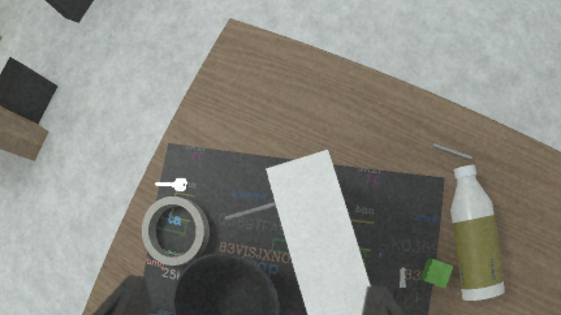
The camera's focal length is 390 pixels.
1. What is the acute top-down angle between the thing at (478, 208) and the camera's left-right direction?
84°.
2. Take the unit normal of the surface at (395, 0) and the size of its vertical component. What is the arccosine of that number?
0°.
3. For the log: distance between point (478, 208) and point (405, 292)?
147 mm.
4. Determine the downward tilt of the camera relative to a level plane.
74°.
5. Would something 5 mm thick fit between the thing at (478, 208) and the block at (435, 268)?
Yes.
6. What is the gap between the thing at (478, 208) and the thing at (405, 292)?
70 mm.
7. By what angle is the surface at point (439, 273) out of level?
0°.
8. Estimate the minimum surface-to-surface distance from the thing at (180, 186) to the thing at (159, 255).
11 mm.
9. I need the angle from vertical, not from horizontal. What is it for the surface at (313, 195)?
90°.
